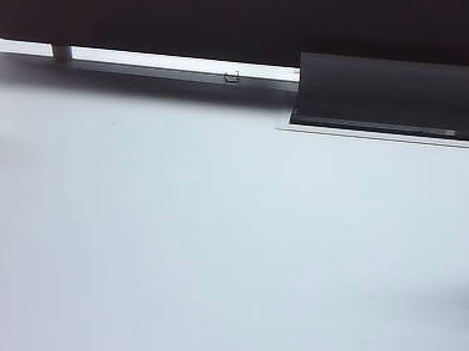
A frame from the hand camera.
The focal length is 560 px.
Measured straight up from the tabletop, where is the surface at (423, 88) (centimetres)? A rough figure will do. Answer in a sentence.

Relative to the tabletop, the height of the surface at (423, 88) is 3 cm.

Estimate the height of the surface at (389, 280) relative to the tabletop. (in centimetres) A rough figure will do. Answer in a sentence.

Measured up from the tabletop, the surface at (389, 280) is at 0 cm.

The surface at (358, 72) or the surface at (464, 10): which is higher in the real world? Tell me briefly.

The one that's higher is the surface at (464, 10).

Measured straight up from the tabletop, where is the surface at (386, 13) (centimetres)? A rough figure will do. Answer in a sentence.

Measured up from the tabletop, the surface at (386, 13) is at 10 cm.

